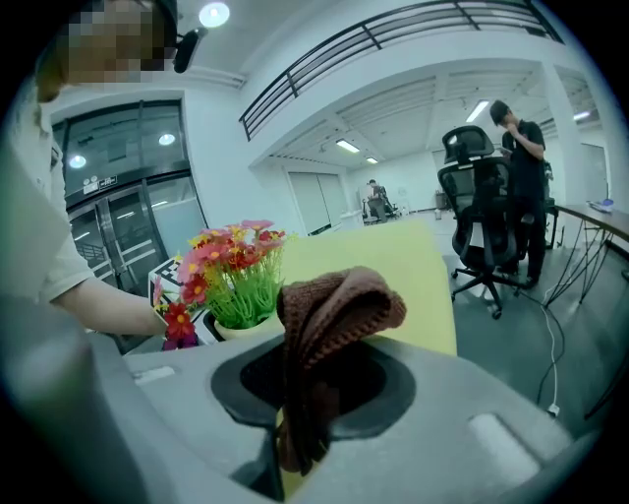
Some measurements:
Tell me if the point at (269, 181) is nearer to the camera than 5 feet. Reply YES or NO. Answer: NO.
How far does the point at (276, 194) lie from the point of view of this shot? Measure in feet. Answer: Around 11.8 feet.
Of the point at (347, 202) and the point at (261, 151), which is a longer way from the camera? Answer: The point at (347, 202).
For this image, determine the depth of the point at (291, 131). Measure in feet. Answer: Around 7.0 feet.
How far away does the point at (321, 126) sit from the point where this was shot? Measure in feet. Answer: Around 8.3 feet.
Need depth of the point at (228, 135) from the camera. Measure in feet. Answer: Around 8.1 feet.
